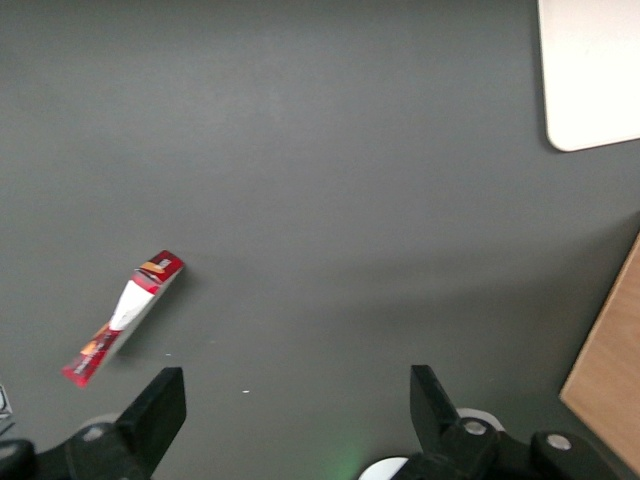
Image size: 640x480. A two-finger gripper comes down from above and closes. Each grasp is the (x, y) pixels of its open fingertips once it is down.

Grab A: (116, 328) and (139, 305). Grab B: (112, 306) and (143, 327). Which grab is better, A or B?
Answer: B

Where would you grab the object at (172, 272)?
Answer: [[108, 315], [134, 333]]

